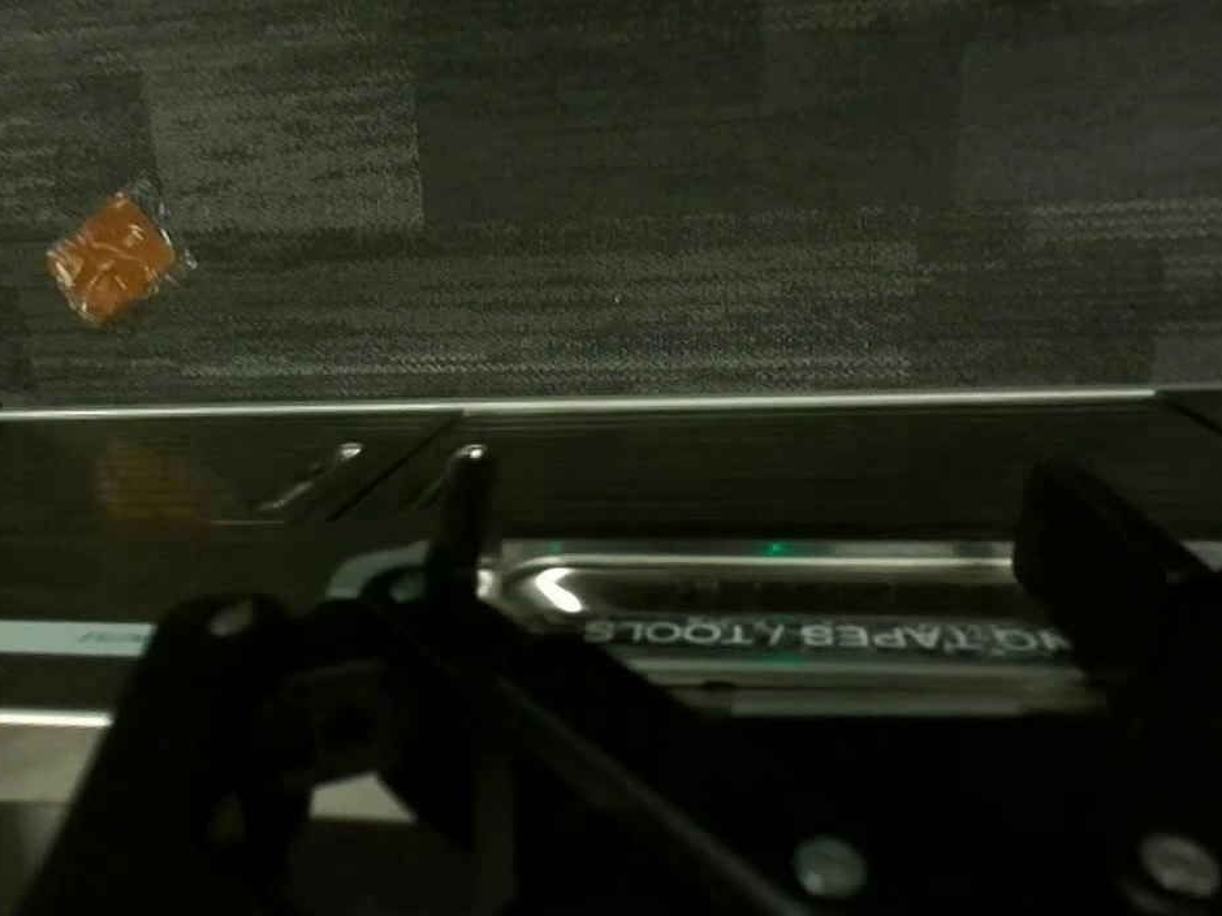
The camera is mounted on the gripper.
To grasp the shiny orange wrapper, the gripper must open about 11.8 centimeters.
The shiny orange wrapper sits 115.2 centimeters from the camera.
